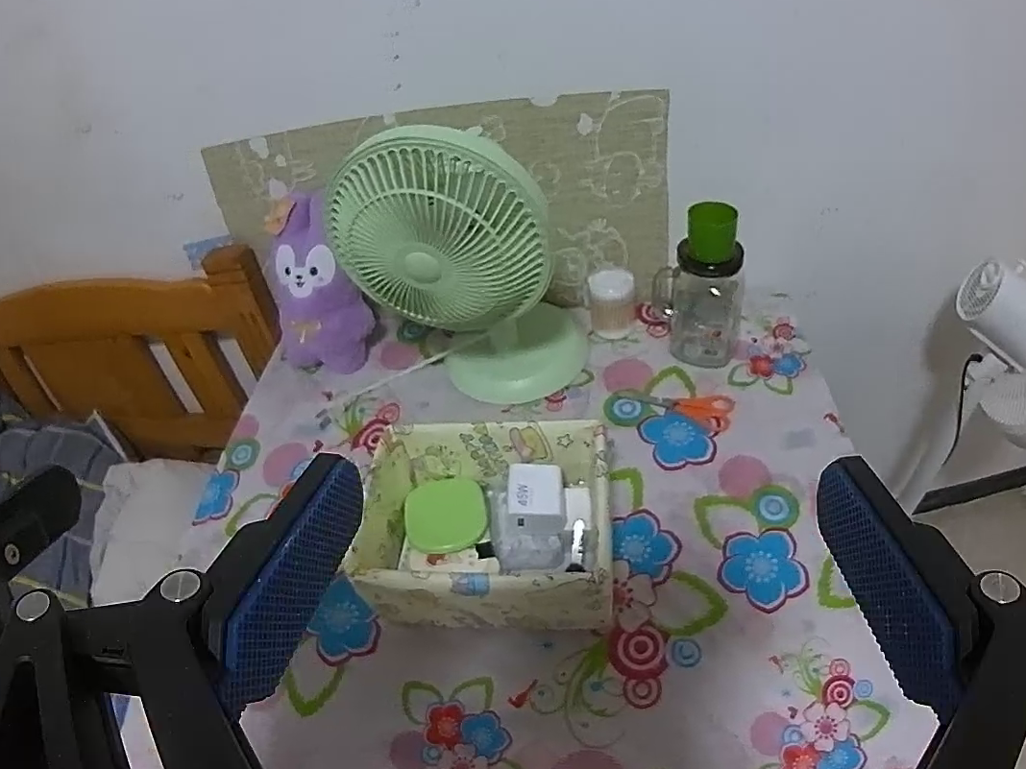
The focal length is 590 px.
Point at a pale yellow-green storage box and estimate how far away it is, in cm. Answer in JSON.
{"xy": [413, 452], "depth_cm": 51.3}
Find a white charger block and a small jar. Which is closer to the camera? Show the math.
White charger block: at (536, 495), depth: about 46.7 cm
Small jar: at (611, 287), depth: about 69.9 cm
Depths: 46.7 < 69.9
Closer to the camera: white charger block
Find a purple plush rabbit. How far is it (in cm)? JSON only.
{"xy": [323, 313], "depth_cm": 66.9}
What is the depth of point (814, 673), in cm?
37.5
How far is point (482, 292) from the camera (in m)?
0.518
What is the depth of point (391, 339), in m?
0.760
